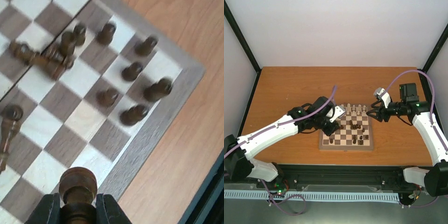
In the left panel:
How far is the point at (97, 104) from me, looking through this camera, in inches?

around 10 inches

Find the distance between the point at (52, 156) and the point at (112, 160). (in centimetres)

around 6 centimetres

